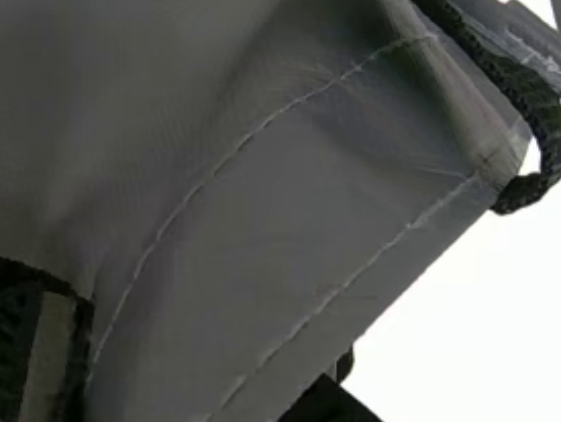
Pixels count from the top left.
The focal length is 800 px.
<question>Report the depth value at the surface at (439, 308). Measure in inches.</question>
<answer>18.7 inches</answer>
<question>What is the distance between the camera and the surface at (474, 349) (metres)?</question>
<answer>0.480 metres</answer>
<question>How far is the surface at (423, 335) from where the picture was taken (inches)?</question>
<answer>18.2 inches</answer>
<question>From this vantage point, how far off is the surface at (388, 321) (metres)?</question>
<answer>0.452 metres</answer>
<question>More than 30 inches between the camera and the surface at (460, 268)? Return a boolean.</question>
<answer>False</answer>
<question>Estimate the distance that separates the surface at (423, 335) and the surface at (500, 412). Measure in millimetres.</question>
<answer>67 millimetres</answer>
